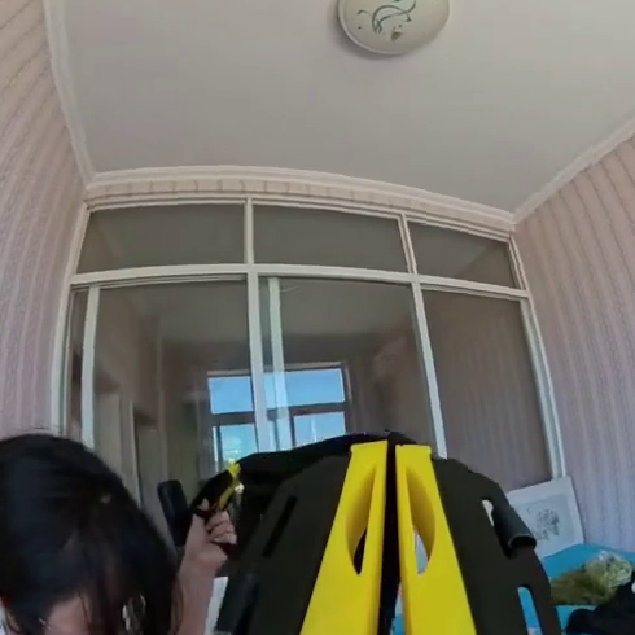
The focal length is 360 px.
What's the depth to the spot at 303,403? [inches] 85.9 in or so.
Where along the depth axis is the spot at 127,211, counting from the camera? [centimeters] 239.6 cm or so.
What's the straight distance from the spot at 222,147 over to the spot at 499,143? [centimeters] About 177.7 cm, straight-line.
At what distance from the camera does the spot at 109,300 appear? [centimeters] Depth: 219.6 cm.
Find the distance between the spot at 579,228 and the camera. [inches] Somewhere near 88.4 in.
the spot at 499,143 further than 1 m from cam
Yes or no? yes
